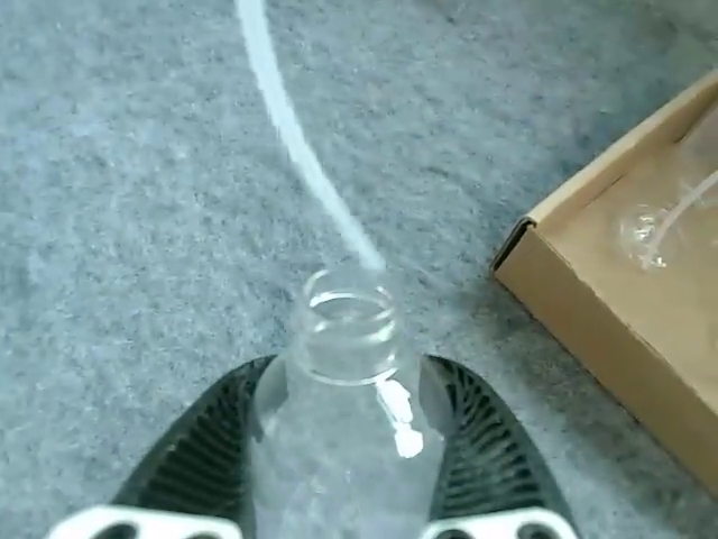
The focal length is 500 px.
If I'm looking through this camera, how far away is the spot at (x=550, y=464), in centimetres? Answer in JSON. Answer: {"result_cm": 18.4}
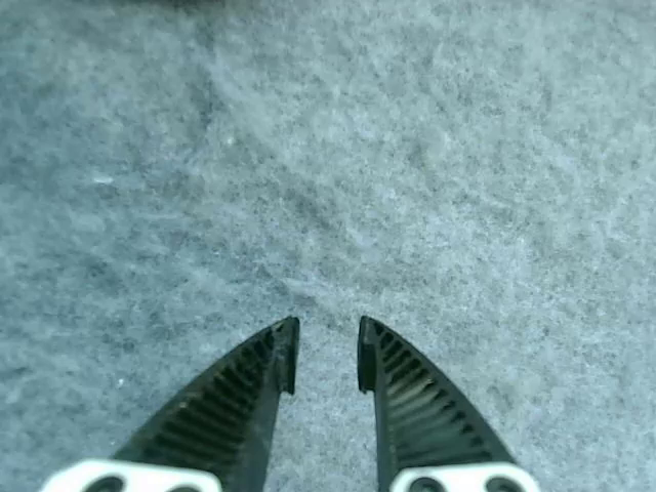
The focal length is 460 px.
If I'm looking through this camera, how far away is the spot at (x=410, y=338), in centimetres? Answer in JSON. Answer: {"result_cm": 14.9}
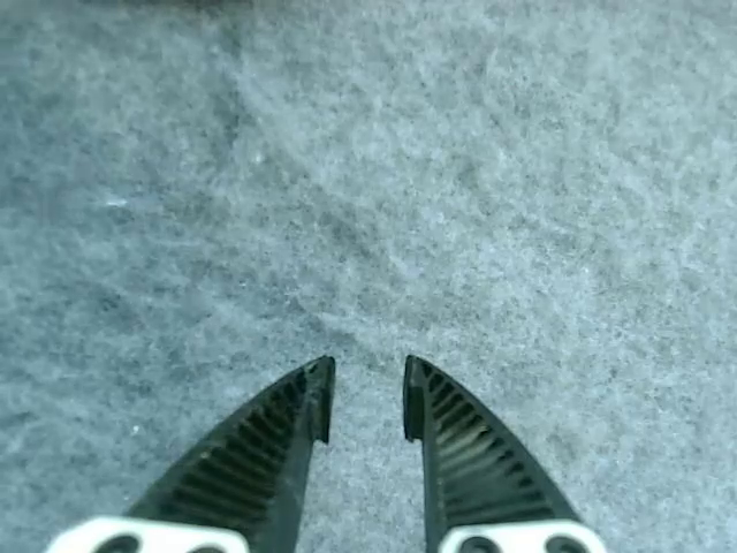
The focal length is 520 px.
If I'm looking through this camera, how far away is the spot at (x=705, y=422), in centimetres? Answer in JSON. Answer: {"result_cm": 17.1}
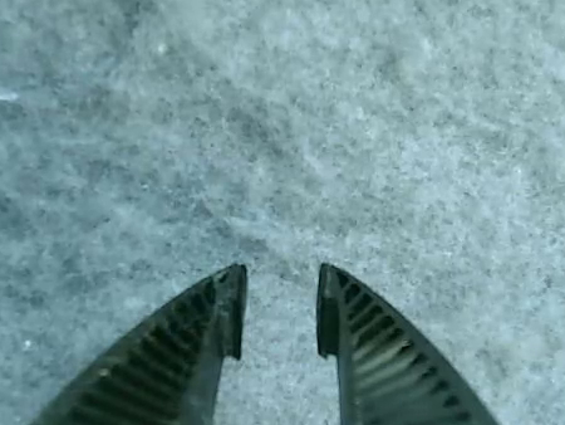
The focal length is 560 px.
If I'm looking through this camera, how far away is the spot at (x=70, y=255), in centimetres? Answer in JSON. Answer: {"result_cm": 13.1}
